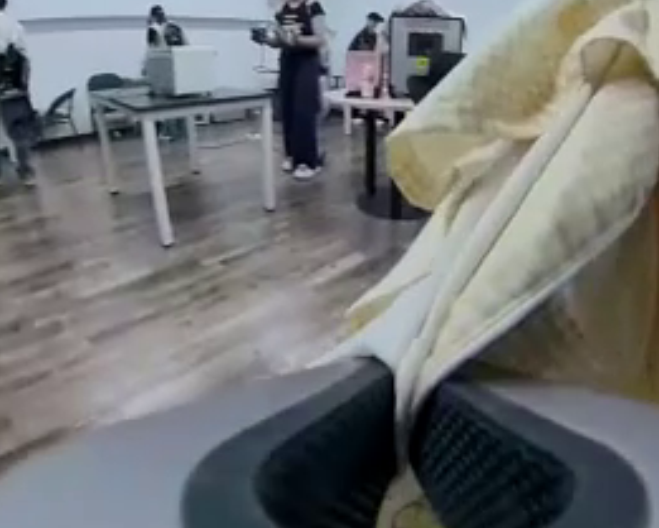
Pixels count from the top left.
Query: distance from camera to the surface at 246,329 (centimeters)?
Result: 146.7 cm
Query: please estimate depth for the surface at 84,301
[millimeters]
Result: 1574 mm
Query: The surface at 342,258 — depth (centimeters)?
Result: 190.1 cm
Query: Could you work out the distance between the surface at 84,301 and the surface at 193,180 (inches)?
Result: 62.0 in
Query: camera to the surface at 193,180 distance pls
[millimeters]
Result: 2917 mm
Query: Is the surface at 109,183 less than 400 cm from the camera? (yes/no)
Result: yes
